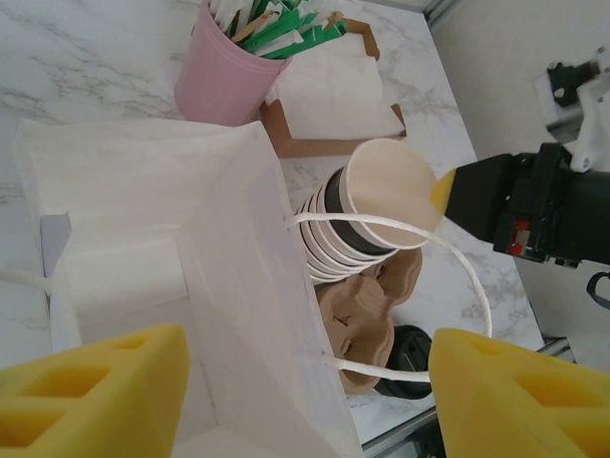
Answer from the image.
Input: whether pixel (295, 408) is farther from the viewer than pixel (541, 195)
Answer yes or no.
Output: Yes.
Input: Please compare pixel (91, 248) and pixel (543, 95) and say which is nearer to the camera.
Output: pixel (543, 95)
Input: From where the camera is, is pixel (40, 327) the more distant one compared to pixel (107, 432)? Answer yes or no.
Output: Yes.
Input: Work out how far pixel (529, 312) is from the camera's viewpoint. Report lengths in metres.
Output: 0.703
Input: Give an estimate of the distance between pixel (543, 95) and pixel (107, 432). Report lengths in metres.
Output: 0.289
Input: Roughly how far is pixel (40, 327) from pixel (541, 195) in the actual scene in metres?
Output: 0.422
